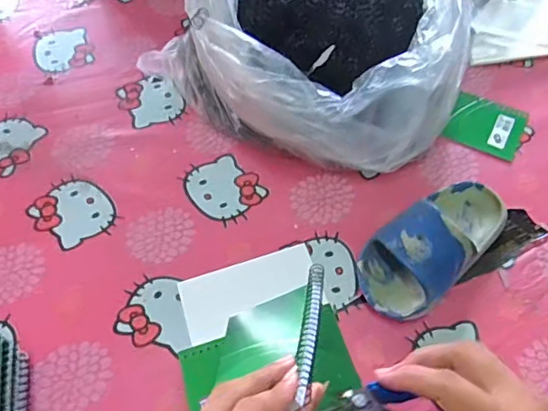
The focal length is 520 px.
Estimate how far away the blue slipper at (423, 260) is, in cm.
49.0
